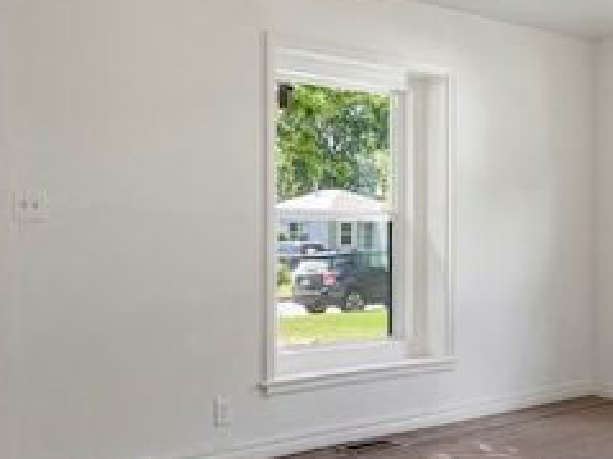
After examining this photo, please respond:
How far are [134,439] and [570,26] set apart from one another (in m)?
3.78

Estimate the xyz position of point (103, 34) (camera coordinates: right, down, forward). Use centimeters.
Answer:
(-90, -88, 401)

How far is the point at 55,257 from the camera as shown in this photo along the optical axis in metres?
3.87

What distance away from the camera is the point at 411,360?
518cm

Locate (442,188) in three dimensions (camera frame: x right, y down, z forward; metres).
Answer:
(0.84, -0.25, 5.26)

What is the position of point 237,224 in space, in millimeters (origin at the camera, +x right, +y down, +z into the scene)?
(-337, -27, 4407)

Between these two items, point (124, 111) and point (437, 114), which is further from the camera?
point (437, 114)

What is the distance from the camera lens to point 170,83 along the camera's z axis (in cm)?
420

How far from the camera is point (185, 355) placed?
422 cm

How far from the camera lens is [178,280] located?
166 inches

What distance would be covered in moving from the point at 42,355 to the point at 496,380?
9.53ft

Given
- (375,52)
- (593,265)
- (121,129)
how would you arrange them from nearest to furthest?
(121,129)
(375,52)
(593,265)

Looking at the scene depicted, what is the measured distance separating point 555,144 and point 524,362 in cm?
150

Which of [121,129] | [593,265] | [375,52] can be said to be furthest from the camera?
[593,265]

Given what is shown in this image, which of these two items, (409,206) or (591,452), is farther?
(409,206)

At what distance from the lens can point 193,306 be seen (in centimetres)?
426

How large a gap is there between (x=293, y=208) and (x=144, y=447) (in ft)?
4.84

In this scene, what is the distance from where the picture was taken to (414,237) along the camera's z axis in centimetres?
533

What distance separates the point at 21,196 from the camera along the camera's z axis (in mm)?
3789

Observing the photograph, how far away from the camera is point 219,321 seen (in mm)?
4334

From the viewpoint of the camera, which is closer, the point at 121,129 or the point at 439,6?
the point at 121,129

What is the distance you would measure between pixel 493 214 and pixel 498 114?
2.13ft

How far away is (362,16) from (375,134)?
2.42 ft
